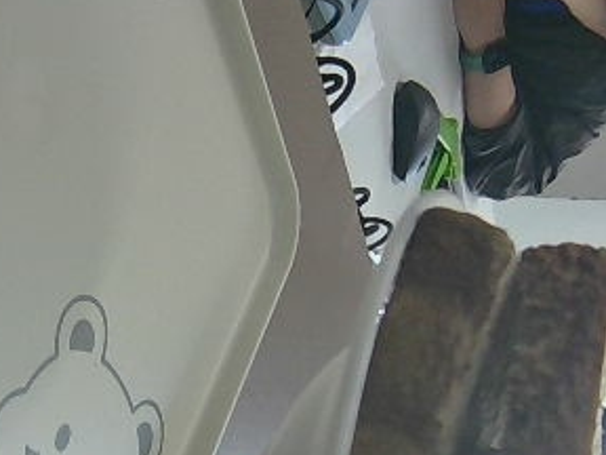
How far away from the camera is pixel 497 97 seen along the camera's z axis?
1.37m

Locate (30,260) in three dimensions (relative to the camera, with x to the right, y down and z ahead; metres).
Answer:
(-0.094, 0.011, 0.331)

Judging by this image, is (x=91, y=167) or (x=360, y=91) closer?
(x=91, y=167)

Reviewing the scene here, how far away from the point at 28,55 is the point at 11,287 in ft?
0.26

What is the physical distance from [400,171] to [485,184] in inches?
14.87

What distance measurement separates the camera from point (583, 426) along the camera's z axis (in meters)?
0.15

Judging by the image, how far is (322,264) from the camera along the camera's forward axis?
0.60 metres

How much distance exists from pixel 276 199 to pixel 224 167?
0.06m

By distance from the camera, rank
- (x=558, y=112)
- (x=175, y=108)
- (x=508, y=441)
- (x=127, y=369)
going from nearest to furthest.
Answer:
1. (x=508, y=441)
2. (x=127, y=369)
3. (x=175, y=108)
4. (x=558, y=112)

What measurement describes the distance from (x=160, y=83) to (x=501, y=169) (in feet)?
3.47

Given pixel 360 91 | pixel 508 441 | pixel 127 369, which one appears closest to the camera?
pixel 508 441

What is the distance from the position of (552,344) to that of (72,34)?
246 mm

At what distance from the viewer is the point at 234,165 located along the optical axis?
0.48 m

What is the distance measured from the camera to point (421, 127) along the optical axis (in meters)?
1.09

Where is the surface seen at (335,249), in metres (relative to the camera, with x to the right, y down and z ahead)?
(0.020, 0.014, 0.624)

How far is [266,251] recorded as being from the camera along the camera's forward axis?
521mm

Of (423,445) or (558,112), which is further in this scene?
(558,112)

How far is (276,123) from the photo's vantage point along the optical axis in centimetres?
50.1

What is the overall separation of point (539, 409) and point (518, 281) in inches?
0.92

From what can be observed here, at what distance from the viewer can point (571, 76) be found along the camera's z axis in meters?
1.34

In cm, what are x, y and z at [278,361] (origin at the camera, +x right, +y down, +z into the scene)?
(-1.3, 7.5, 54.5)

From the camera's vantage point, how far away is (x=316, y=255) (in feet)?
1.95

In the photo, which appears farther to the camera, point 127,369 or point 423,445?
point 127,369
